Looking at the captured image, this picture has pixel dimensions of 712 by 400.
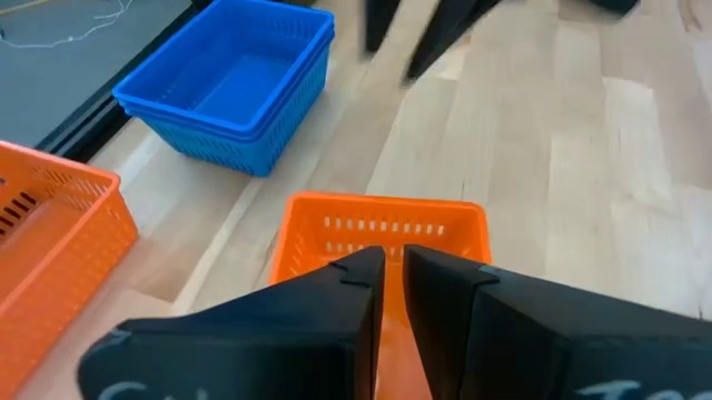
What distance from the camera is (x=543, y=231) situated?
0.921ft

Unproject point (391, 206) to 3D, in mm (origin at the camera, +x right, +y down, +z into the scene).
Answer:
(19, 1, 219)

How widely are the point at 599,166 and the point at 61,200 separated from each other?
0.45 meters

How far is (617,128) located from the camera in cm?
35.0

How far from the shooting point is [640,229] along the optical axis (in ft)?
0.92

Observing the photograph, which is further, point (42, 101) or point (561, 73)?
point (42, 101)

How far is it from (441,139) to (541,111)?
0.12 meters

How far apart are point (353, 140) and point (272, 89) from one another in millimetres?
104

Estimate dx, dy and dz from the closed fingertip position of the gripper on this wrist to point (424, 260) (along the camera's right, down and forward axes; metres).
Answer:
(0.006, -0.005, -0.023)

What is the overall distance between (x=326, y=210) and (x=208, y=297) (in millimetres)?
106

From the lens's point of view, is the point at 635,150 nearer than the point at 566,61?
Yes

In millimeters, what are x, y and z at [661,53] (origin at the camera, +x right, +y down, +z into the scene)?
(356, -176, 419)

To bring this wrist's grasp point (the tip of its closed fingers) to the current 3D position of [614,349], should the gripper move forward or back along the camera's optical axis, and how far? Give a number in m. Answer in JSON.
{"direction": "back", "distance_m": 0.075}

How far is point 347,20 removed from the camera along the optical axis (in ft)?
1.53

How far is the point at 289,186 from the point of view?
30.6 centimetres

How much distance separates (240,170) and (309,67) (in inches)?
4.14

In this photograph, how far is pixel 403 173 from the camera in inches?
12.39

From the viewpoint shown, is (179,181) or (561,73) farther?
(561,73)

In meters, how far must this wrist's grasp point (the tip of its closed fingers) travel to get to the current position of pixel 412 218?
0.12

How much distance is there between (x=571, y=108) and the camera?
367mm

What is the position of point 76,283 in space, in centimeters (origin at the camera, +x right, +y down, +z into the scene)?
(-17.7, 5.0, 22.3)

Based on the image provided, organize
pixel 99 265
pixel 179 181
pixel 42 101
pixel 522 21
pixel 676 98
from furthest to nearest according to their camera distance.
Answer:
pixel 42 101
pixel 522 21
pixel 676 98
pixel 179 181
pixel 99 265

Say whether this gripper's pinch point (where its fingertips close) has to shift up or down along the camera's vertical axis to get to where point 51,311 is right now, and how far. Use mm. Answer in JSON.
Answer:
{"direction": "down", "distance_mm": 45}

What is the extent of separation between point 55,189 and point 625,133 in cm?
49.9

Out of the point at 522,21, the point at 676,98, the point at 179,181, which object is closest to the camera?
the point at 179,181

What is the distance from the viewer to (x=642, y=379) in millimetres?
36

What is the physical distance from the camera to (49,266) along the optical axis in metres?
0.20
